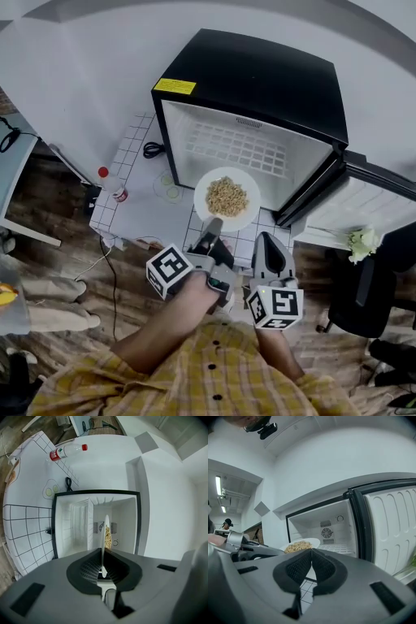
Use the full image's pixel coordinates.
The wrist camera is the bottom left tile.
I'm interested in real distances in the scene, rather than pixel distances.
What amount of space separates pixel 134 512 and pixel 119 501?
10.6cm

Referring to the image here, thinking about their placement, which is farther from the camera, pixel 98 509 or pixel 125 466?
pixel 125 466

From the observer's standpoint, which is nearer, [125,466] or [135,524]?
[135,524]

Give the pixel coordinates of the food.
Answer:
(108, 536)

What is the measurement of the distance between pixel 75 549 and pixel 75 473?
2.330 ft

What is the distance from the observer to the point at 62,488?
0.352m

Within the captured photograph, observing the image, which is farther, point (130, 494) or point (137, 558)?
point (130, 494)

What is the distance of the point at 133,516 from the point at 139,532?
0.283 ft

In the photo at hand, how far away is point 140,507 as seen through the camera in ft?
0.869

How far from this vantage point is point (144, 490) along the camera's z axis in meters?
0.518

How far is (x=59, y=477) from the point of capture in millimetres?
298

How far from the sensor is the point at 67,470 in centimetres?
35.6

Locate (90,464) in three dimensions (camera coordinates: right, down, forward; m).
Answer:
(-0.150, -0.673, 0.571)

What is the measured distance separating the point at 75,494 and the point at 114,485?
482 mm

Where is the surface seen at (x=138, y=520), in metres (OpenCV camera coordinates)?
(0.161, 0.005, 0.265)

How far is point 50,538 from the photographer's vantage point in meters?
0.266

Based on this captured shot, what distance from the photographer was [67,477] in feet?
1.208

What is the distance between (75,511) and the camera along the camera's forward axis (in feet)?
1.477

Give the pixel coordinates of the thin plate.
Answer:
(106, 523)
